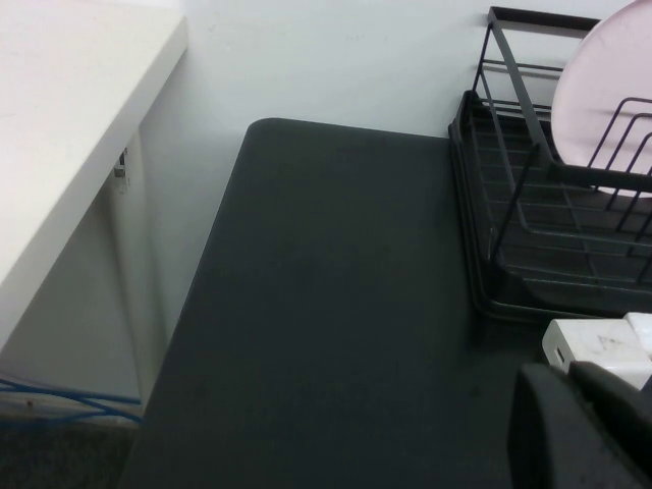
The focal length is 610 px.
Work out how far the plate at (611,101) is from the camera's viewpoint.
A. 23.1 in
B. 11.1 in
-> A.
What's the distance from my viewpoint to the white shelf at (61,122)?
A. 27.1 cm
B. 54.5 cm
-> B.
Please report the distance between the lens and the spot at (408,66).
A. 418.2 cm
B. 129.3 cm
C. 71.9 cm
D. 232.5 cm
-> C.
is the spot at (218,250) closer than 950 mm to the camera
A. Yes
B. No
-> A.
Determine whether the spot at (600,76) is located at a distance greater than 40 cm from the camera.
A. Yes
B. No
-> A.
